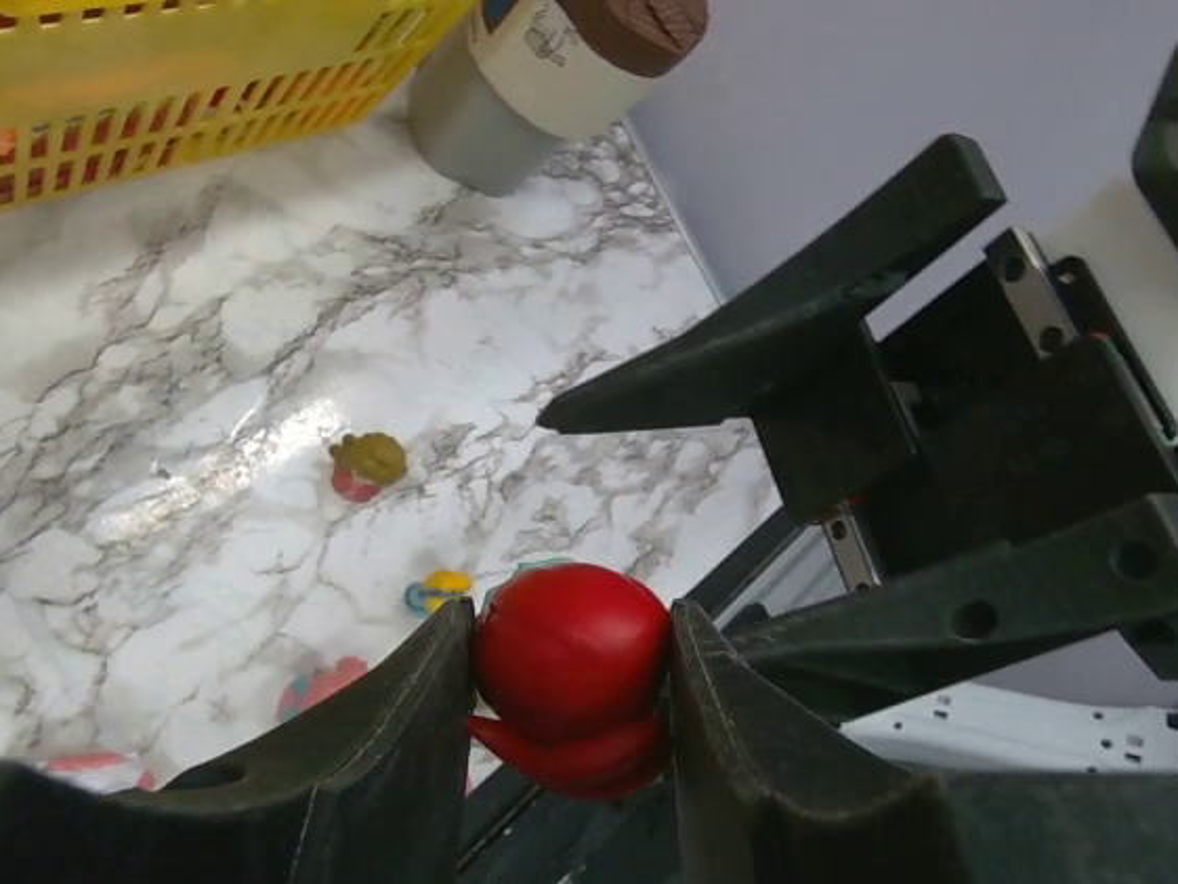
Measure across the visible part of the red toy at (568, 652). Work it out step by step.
True span ≈ 3.8 cm
Edges: (567, 794), (570, 563)
Span in the image = √((570 - 567)² + (794 - 563)²) = 231 px
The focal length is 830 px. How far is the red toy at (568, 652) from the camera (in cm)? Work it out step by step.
Depth = focal length × true span / span in the image = 830 × 3.8 / 231 = 13.7 cm
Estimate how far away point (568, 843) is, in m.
0.587
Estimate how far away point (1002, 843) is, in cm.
3.2
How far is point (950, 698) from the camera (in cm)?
51.4
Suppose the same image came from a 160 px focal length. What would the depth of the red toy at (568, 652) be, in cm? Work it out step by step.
Depth = focal length × true span / span in the image = 160 × 3.8 / 231 = 2.6 cm
